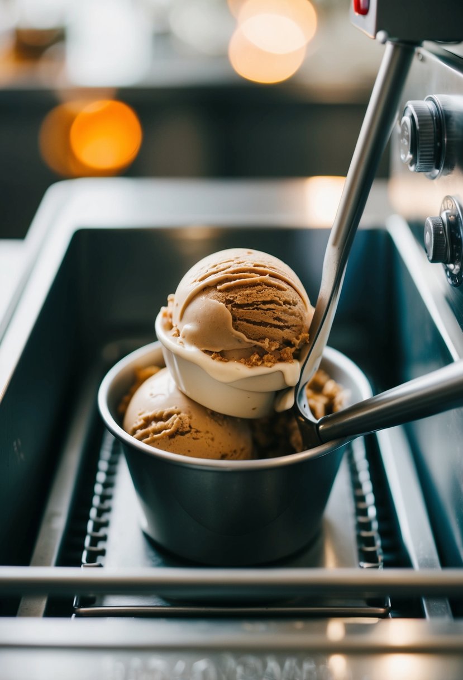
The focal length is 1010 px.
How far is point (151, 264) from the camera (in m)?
0.569
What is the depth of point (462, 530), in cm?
39.6
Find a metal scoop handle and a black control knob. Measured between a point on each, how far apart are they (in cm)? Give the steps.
Metal scoop handle: pixel (357, 195), depth: about 39.2 cm
Black control knob: pixel (421, 137), depth: about 39.7 cm
Gap across the image: about 3.5 cm
Depth gap = 39.7 - 39.2 = 0.5 cm
Total distance = sqrt(gap across the image^2 + depth gap^2) = sqrt(3.5^2 + 0.5^2) = 3.5 cm
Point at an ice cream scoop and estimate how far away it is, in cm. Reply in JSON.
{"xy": [235, 331], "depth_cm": 41.5}
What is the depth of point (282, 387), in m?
0.416
